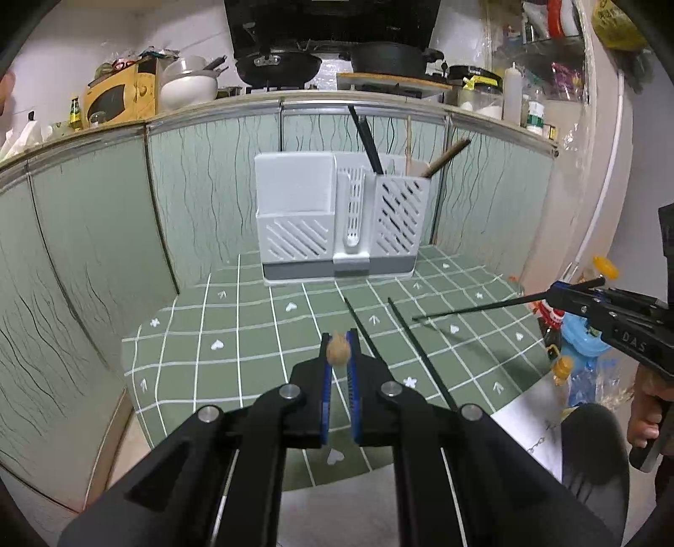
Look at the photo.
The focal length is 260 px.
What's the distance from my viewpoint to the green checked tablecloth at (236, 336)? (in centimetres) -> 28.8 centimetres
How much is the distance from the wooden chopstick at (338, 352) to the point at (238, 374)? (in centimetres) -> 18.2 centimetres
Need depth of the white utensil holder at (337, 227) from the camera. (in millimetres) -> 351 millimetres
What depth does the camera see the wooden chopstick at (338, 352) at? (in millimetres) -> 110 millimetres
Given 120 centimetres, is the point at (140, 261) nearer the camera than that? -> yes
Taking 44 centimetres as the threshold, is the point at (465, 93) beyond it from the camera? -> yes
